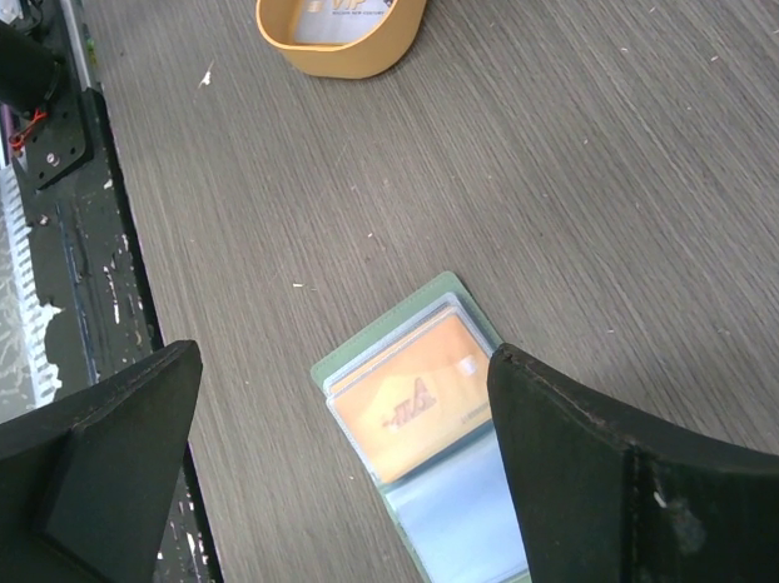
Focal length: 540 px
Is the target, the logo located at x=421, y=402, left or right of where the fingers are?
right
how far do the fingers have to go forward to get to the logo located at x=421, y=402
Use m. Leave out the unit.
0.06
